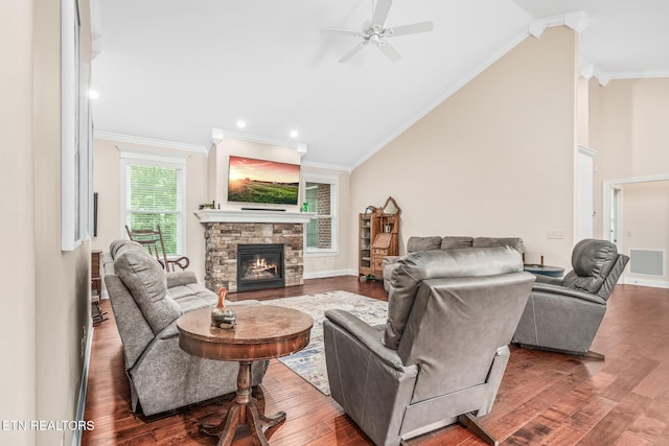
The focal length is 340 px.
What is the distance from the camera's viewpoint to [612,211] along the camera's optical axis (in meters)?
7.32

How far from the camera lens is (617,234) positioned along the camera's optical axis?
24.3 feet

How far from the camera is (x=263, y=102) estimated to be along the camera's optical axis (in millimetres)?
5586

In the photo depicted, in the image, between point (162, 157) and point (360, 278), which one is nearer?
point (162, 157)

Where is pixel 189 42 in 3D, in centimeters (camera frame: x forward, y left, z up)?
(418, 179, 224)

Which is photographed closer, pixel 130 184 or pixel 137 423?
pixel 137 423

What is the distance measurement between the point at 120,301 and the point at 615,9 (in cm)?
655

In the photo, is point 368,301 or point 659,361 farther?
point 368,301

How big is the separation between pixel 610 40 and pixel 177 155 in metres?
7.54

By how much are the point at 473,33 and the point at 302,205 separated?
4.40 m

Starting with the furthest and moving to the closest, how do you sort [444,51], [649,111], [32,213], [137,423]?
1. [649,111]
2. [444,51]
3. [137,423]
4. [32,213]

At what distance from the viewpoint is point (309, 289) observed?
647cm

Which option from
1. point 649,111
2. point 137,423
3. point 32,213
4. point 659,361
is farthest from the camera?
point 649,111

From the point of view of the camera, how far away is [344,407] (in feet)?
6.95

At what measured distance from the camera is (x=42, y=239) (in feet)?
2.86

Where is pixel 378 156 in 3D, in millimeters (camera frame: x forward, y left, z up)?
(7781, -1024, 1541)

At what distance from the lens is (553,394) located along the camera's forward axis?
8.21 feet

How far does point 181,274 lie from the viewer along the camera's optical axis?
4102 millimetres

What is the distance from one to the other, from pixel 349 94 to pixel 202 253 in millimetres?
4021

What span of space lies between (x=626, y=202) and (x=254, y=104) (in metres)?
8.04

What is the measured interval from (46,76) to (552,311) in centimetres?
391

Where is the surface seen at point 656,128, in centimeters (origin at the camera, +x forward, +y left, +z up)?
(644, -615, 179)

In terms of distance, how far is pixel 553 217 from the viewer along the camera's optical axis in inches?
196
